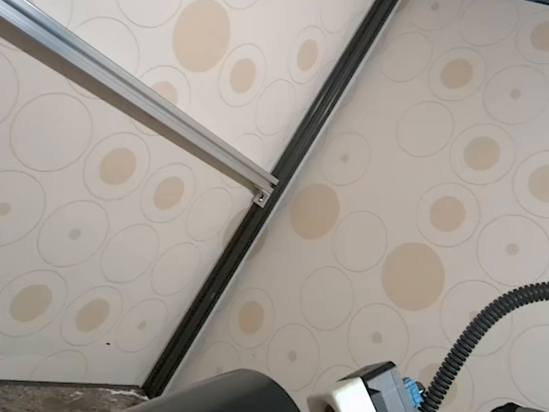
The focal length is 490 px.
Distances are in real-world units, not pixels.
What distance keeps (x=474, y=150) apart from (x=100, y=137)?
1.947ft

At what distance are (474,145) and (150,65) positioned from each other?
53.7cm

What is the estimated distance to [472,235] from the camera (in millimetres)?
782

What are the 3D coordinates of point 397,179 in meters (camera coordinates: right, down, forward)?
(0.222, -0.047, 0.873)

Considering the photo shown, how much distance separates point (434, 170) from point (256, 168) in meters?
0.314

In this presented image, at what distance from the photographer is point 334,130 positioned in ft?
3.181

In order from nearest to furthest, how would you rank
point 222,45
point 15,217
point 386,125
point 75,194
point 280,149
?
point 15,217 → point 75,194 → point 222,45 → point 386,125 → point 280,149

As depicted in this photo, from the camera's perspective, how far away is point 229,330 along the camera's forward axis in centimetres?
96.7

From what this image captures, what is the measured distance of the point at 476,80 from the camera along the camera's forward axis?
84.4 centimetres

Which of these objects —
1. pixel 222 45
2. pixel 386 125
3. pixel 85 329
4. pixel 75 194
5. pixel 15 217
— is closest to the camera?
pixel 15 217

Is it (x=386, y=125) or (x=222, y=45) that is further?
(x=386, y=125)

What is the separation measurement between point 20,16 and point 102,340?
1.751 ft

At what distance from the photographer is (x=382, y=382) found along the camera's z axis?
0.267 meters

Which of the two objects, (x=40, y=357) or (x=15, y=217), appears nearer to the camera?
(x=15, y=217)

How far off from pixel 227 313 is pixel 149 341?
5.96 inches

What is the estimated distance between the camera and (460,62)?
0.867 meters

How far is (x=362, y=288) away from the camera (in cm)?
85.2

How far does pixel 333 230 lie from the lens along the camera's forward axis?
35.81 inches

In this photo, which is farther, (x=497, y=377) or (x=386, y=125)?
(x=386, y=125)

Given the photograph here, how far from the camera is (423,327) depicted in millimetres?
784

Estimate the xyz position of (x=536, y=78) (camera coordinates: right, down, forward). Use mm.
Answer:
(439, -200, 791)

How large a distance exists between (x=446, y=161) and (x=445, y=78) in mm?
152

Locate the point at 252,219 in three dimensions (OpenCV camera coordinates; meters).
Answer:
(-0.040, 0.022, 0.975)
